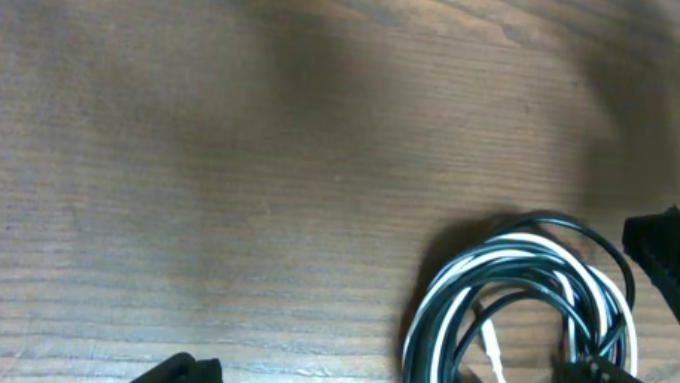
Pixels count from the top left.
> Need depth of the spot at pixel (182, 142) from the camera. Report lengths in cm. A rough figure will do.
23 cm
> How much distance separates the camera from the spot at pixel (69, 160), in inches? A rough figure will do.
9 in
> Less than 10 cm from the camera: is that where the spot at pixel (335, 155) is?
no
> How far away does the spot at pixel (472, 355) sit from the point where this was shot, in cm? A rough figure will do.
24 cm
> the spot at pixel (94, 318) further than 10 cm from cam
yes
